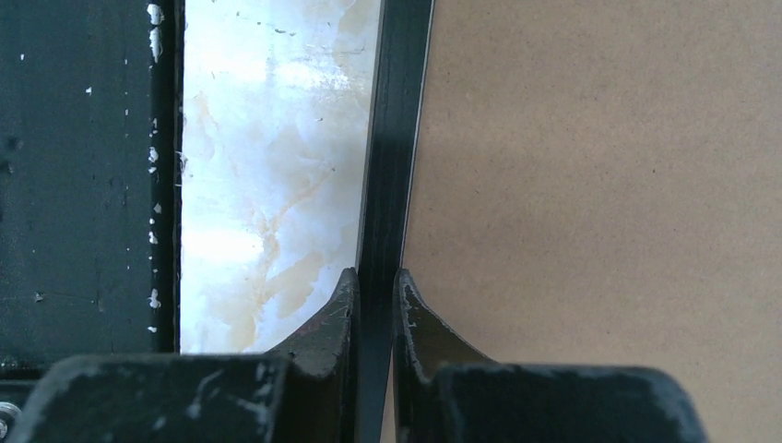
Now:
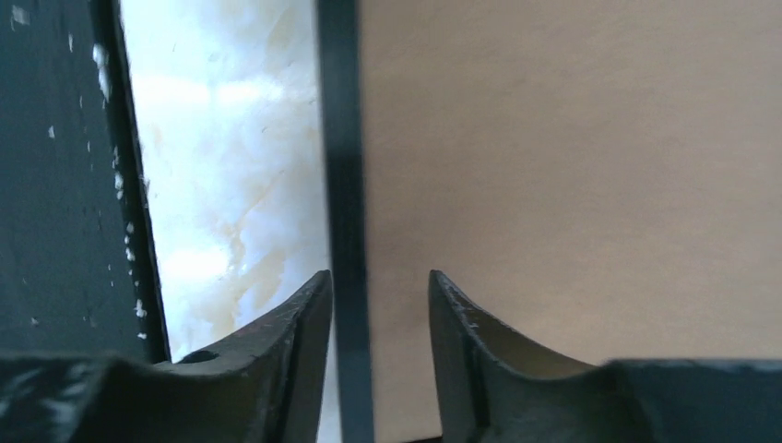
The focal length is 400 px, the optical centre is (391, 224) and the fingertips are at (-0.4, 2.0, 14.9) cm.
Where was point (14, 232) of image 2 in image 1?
[30, 195]
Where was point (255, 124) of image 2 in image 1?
[312, 113]
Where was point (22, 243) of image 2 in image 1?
[38, 208]
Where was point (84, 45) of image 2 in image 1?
[139, 1]
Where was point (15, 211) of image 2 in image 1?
[35, 173]
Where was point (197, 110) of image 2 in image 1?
[252, 88]
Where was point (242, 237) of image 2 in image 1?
[277, 236]
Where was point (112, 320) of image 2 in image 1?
[122, 308]
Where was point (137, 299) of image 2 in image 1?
[153, 288]
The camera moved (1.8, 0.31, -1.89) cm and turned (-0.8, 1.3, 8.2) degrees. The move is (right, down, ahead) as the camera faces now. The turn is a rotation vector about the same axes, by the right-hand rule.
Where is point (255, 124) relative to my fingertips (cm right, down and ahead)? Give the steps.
Match in image 1: (312, 113)
Lens distortion: small
With the camera's turn undone = (312, 113) rotated by (0.8, -1.3, -8.2) degrees = (287, 120)
Shift in x = 287 - 255 = 32 px
Pixels from centre = 287 - 391 = -104 px
Depth = (focal length * move right - pixels from centre * move ahead) / shift = (400 * 1.8 - (-104) * (-1.89)) / 32 = (720 - 196.56) / 32 = 523.44 / 32 = 16.4 cm
Right of the camera = (x - centre x) * depth / focal length = (255 - 391) * 16.4 / 400 = -5.6 cm
Down from the camera = (y - centre y) * depth / focal length = (124 - 224) * 16.4 / 400 = -4.1 cm
Offset = (right, down, depth) - fingertips = (-5.6, -4.1, 16.4) - (-0.4, 2.0, 14.9) = (-5.2, -6.1, 1.5) cm
Between the fingers? no
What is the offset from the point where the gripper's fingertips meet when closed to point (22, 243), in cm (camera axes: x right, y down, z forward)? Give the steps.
Match in image 1: (38, 208)
Lens distortion: small, but the shift is too small to rely on once the turn is undone
Depth ≈ 14.9 cm
Right of the camera ≈ -13.9 cm
Down from the camera ≈ 0.7 cm
Offset = (right, down, depth) - fingertips = (-13.9, 0.7, 14.9) - (-0.4, 2.0, 14.9) = (-13.5, -1.3, 0.0) cm
Between the fingers? no
